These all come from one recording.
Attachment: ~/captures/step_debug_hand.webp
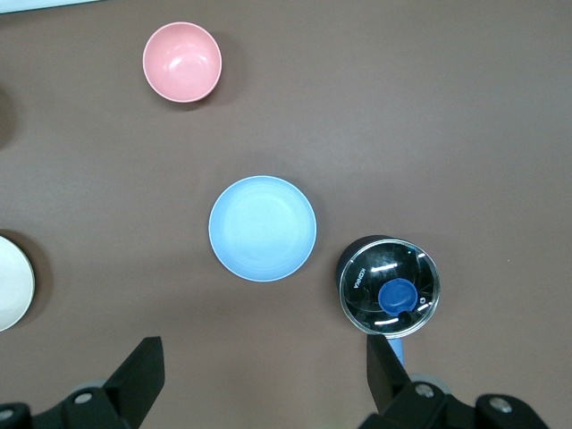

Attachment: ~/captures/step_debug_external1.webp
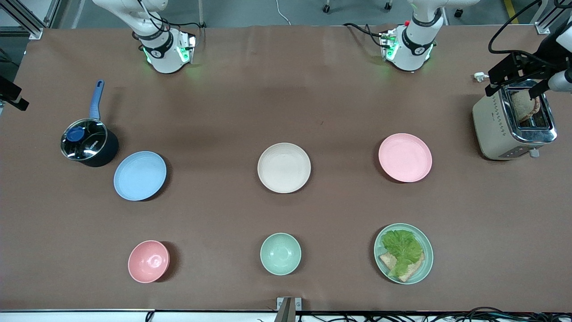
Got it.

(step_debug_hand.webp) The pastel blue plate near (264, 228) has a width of 201 mm.
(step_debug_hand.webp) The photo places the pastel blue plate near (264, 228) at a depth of 659 mm.
